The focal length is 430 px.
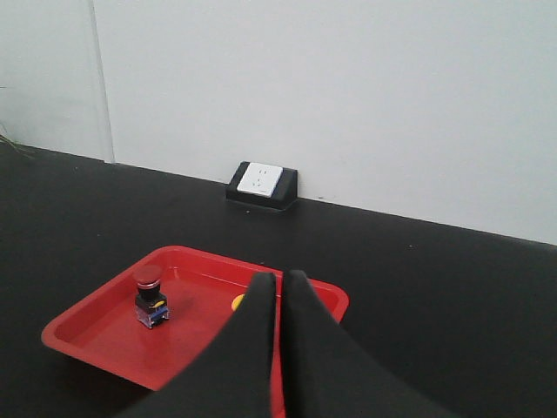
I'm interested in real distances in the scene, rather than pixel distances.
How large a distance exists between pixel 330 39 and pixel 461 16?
242 millimetres

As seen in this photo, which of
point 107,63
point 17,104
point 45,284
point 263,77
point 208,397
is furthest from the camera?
point 17,104

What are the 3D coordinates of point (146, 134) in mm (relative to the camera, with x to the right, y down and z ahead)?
(-348, -165, 1159)

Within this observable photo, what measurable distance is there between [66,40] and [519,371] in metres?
1.227

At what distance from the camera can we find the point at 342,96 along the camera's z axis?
0.901 meters

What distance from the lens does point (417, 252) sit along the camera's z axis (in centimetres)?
78.9

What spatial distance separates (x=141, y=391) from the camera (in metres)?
0.486

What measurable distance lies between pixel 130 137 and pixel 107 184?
0.558 feet

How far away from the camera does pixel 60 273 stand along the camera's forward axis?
2.316 feet

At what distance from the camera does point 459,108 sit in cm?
81.7

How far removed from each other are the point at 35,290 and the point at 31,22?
0.855 meters

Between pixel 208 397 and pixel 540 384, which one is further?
pixel 540 384

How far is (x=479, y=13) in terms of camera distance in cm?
74.8

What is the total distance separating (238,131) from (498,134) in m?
0.554

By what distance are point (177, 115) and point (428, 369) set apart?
82.6 centimetres

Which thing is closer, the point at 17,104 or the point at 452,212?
the point at 452,212

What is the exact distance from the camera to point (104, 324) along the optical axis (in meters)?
0.589

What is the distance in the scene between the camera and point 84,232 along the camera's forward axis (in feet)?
2.765

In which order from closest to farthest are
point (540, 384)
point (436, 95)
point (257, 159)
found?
point (540, 384) → point (436, 95) → point (257, 159)

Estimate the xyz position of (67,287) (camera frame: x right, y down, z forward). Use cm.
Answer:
(-32.2, 14.1, 67.0)

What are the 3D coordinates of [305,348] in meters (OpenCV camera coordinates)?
(0.005, 0.028, 0.079)

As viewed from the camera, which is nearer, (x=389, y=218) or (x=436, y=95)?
(x=436, y=95)

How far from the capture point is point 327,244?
815 millimetres
